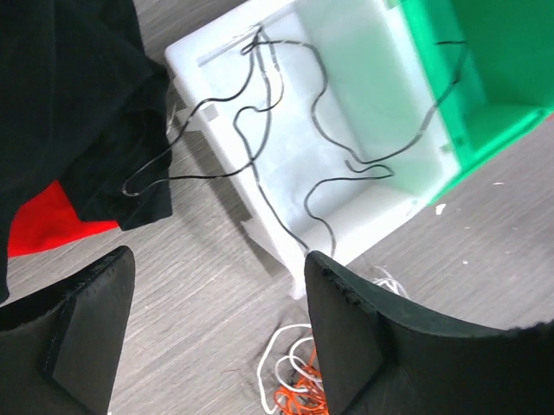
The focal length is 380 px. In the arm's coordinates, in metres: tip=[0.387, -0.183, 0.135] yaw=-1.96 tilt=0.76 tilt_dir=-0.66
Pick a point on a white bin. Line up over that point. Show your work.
White bin: at (376, 216)
Spot straight below the gripper: (178, 211)
Error right in the picture ≈ 0.135 m
Error up in the picture ≈ -0.003 m
Picture right, in the arm's axes = (cos(yaw), sin(yaw)) = (cos(-1.96), sin(-1.96)) = (-0.379, -0.925)
Picture up, in the arm's axes = (-sin(yaw), cos(yaw)) = (0.925, -0.379)
Move = error right * picture right + error up * picture up = 0.135 * (-0.379, -0.925) + (-0.003) * (0.925, -0.379) = (-0.054, -0.124) m
Goal = tip + move = (0.387, -0.183) + (-0.054, -0.124) = (0.333, -0.307) m
Length of the move = sqrt((-0.054)^2 + (-0.124)^2) = 0.135 m
Lined up to begin with (within 0.02 m)? 0.135 >= 0.02, so no
